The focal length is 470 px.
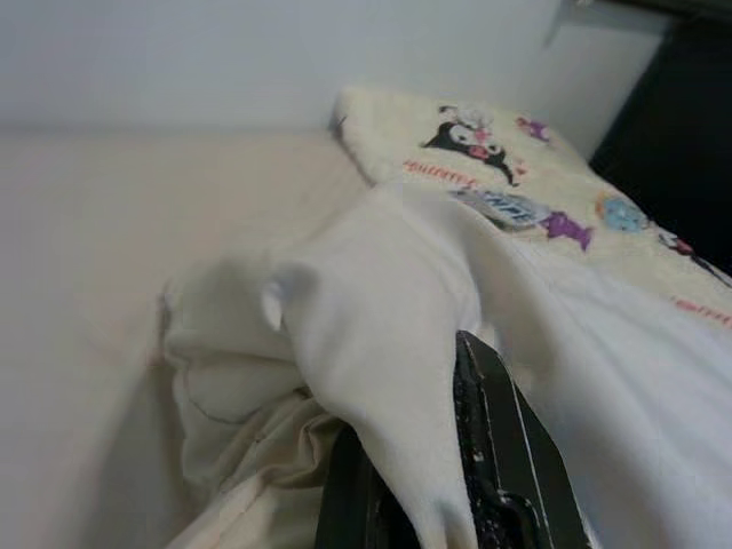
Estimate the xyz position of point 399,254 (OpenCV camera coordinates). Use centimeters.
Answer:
(0.7, -0.5, 10.6)

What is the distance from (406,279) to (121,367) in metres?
0.465

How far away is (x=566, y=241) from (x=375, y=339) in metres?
0.831

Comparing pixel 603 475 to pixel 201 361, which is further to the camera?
pixel 201 361

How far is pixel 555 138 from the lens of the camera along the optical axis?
1169mm

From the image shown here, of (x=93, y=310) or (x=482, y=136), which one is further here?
(x=482, y=136)

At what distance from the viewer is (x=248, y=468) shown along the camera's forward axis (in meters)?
0.098

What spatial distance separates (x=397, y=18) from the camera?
2.897ft

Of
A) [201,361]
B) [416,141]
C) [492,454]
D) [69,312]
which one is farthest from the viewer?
[416,141]

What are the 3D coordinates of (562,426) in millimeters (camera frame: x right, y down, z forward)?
(37, 29, 89)

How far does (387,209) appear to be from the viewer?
124 mm

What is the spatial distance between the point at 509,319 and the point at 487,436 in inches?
1.87

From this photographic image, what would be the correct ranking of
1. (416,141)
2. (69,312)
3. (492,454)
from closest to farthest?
(492,454)
(69,312)
(416,141)

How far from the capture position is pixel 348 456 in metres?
0.072

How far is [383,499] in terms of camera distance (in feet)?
0.209

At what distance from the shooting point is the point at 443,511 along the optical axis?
0.061 meters

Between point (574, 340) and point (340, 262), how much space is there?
2.22 inches

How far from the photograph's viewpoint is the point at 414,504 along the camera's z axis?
0.061m

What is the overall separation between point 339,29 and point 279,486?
90.6cm

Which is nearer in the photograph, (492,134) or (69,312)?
(69,312)

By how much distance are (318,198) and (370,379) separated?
2.415 feet

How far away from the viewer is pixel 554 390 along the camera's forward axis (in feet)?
0.314

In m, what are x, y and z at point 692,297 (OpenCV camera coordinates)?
(0.570, 0.042, 0.818)
